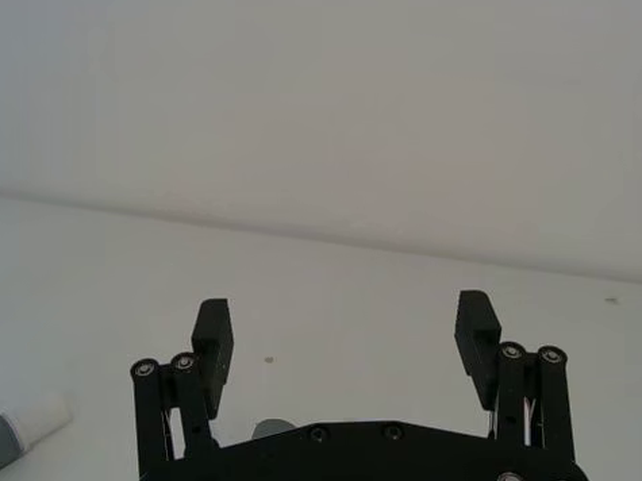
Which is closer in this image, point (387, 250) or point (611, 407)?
point (611, 407)

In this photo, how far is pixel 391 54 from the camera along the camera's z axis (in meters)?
0.382

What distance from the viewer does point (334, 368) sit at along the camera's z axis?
1.173ft

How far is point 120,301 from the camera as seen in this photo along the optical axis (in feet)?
1.328

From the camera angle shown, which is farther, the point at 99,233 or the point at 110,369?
the point at 99,233

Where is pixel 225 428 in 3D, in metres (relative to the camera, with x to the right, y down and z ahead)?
(-0.057, 0.112, 0.315)

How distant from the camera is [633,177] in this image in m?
0.395

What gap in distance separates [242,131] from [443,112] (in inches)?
6.43

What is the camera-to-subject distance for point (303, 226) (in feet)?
1.577

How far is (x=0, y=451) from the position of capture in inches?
11.02

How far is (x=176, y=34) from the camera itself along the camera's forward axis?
0.408m

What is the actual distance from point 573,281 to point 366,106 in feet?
0.742

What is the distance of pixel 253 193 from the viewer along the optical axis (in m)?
0.473

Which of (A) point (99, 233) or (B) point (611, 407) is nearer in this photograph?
(B) point (611, 407)

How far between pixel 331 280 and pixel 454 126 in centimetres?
15.5

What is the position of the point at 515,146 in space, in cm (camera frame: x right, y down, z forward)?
(14.7, -7.1, 40.1)

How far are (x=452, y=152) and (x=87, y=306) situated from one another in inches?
11.91

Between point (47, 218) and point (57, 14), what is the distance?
0.181 metres

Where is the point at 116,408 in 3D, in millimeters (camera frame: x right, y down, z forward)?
(-125, 103, 324)

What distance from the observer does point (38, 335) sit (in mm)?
372

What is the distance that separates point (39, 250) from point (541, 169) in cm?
41.6
